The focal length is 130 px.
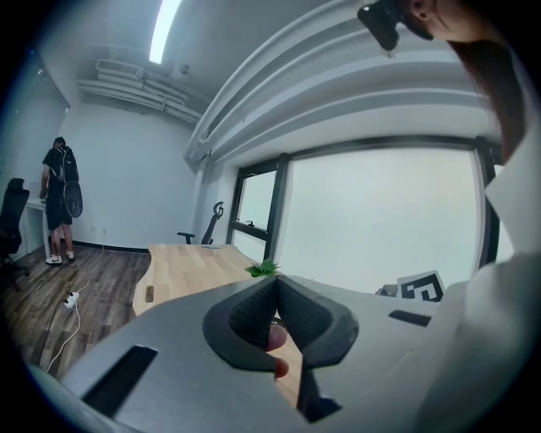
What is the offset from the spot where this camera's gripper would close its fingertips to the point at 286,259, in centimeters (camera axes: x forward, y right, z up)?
(111.5, 12.9, -38.4)

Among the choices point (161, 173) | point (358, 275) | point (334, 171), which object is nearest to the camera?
point (358, 275)

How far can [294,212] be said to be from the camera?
1226 mm

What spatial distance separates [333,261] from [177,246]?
1275mm

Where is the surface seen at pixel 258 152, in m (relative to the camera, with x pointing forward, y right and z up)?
(1.326, -0.156, 0.695)

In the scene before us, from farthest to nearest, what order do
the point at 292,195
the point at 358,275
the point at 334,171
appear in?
the point at 292,195
the point at 334,171
the point at 358,275

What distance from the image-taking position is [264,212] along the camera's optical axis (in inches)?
59.12

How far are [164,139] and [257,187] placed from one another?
219.5 cm

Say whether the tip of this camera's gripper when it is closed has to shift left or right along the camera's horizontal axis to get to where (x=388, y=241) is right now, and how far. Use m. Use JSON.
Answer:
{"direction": "right", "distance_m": 0.762}

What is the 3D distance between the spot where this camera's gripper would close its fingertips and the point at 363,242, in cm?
93.7

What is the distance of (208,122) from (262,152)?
2.278ft

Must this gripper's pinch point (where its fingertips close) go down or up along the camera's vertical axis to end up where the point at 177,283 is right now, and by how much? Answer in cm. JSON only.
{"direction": "down", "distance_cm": 25.7}

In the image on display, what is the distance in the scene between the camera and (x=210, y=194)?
1.990m

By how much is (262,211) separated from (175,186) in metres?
1.976

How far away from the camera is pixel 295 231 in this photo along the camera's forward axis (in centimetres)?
119.3

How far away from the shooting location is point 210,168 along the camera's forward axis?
2256 mm

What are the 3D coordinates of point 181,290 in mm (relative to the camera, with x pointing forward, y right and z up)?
(426, -384, -318)

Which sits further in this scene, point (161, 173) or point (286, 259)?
point (161, 173)

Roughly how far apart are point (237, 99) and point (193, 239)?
236.8cm

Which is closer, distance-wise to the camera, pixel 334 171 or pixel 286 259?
pixel 334 171

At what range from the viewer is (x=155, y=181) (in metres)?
1.862

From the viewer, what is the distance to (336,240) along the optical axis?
920 mm

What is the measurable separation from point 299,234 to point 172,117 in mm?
3190

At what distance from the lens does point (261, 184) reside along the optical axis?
1.595 metres

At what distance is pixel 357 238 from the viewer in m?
0.813

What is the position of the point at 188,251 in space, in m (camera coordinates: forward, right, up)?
(0.862, -0.650, -0.281)

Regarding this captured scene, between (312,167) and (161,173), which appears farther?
(161,173)
